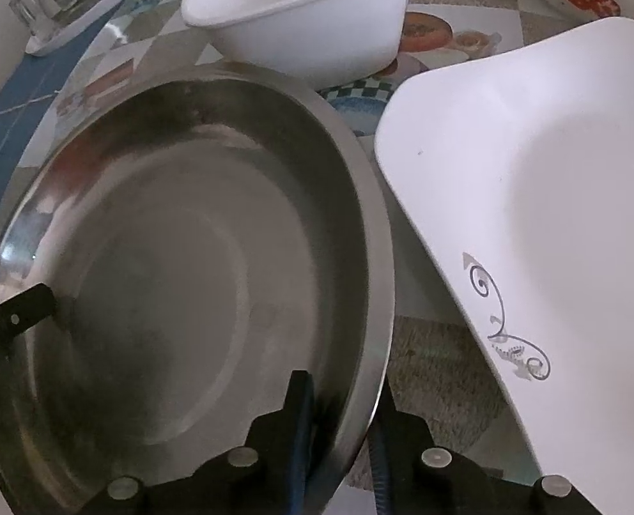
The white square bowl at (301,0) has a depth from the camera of 12.2 cm.
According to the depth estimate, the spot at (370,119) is 16.8 cm from the camera.
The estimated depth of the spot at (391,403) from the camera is 9.4 cm.
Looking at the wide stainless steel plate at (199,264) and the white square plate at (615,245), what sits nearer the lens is the white square plate.
